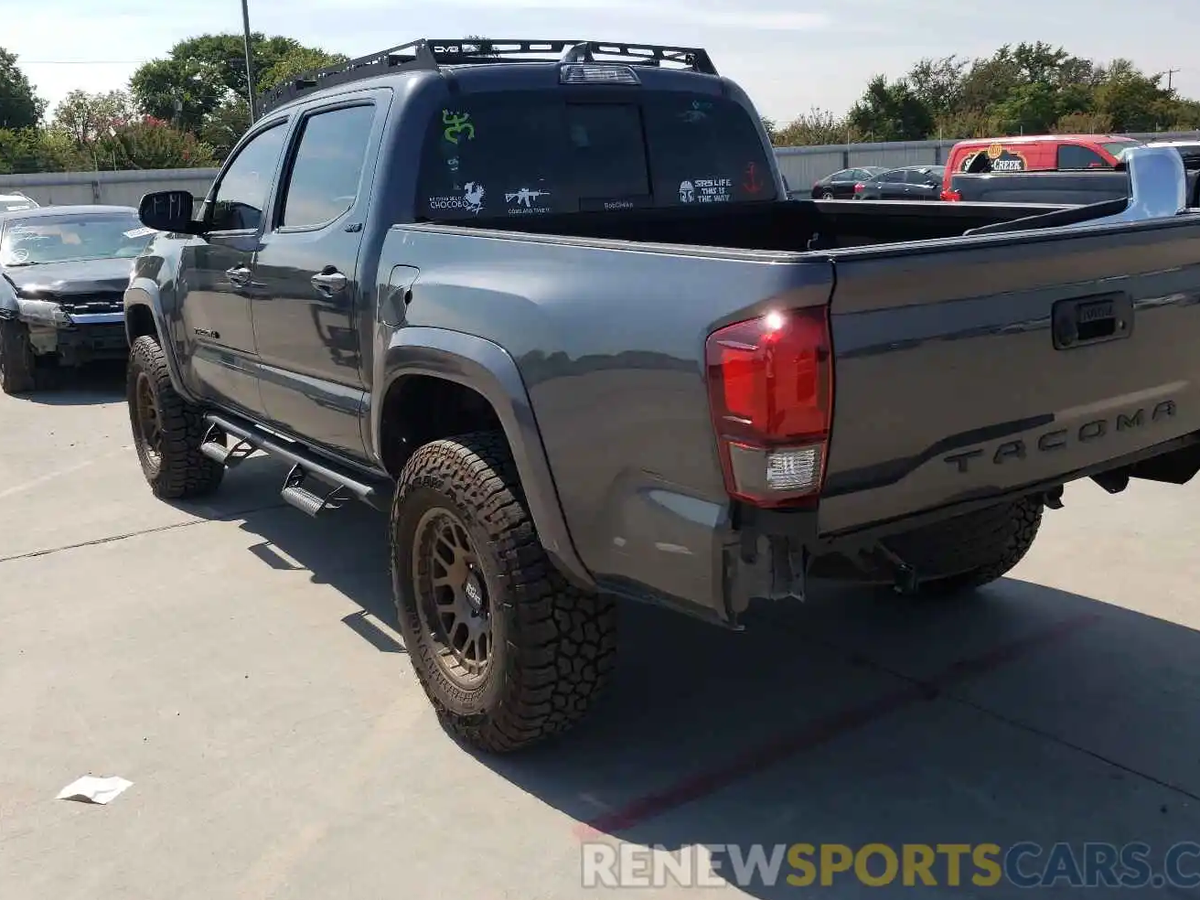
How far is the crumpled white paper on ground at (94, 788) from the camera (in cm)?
348.2
